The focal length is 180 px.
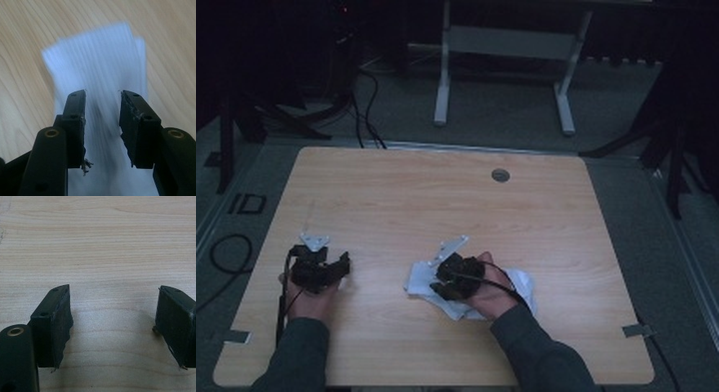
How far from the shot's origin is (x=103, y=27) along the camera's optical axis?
159mm

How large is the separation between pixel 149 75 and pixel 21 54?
108mm

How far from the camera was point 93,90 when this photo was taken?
127mm

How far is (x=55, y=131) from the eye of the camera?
0.071m

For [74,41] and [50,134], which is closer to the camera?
[50,134]

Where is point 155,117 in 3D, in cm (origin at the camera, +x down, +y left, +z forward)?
(0.8, -2.4, 7.7)

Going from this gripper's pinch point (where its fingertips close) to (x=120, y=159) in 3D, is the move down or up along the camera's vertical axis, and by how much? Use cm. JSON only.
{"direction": "down", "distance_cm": 3.3}

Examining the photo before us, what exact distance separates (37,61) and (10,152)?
0.240 feet

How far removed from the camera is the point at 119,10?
165 millimetres

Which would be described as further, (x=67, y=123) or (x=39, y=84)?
(x=39, y=84)

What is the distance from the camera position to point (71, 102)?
90 millimetres

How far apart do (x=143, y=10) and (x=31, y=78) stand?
0.120 metres

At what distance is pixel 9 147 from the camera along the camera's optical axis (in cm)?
12.4

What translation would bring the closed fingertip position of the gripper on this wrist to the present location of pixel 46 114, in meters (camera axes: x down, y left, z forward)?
(0.006, 0.040, 0.021)

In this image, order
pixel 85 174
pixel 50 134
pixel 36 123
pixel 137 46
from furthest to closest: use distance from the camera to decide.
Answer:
pixel 137 46 → pixel 36 123 → pixel 85 174 → pixel 50 134

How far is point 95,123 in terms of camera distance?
122 millimetres

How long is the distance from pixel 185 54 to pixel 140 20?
0.050m

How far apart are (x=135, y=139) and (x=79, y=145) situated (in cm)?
2.4

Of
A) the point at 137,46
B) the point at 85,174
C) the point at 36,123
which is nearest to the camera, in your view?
the point at 85,174

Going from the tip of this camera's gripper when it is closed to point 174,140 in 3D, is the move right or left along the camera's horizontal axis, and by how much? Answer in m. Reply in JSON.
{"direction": "right", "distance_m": 0.028}

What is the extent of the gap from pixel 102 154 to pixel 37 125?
53 millimetres

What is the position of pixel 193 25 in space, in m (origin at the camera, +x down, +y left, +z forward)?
(-0.067, -0.087, 0.169)

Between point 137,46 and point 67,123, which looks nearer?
point 67,123

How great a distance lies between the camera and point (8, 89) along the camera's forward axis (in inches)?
5.32

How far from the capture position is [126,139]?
0.295 feet

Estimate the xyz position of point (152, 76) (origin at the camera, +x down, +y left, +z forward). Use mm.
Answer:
(-18, -45, 151)

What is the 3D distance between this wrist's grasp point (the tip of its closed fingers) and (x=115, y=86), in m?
0.024
